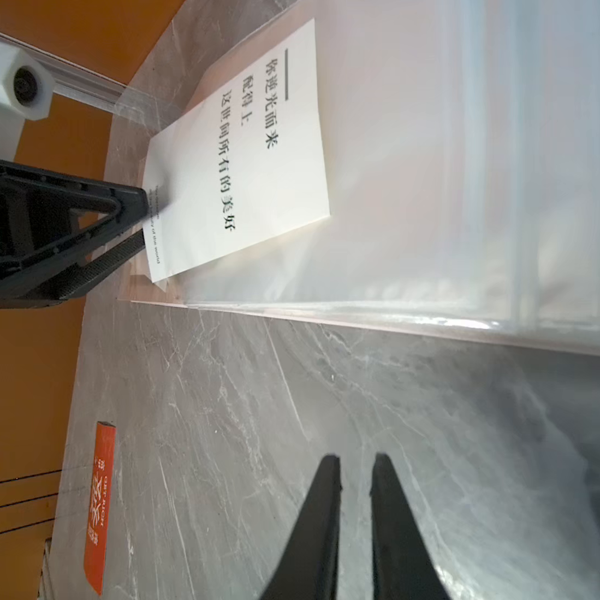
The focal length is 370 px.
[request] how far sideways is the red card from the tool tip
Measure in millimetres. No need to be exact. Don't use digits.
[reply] Two hundred eighty-four millimetres to the left
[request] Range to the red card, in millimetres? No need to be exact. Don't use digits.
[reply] Four hundred fourteen millimetres
